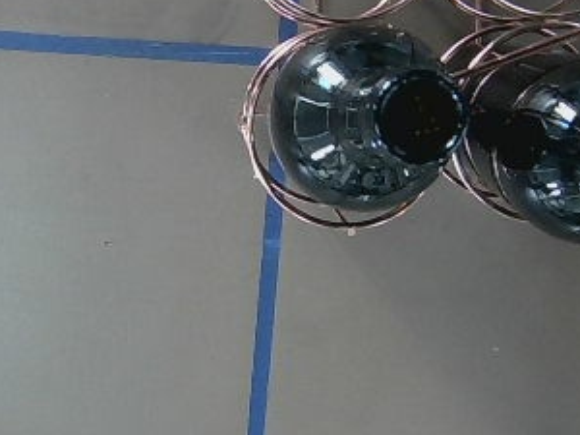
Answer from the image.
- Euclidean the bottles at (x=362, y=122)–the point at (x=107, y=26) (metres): 0.262
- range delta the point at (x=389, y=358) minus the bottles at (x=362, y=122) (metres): 0.270
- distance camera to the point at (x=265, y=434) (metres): 0.528
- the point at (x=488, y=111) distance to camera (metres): 0.381
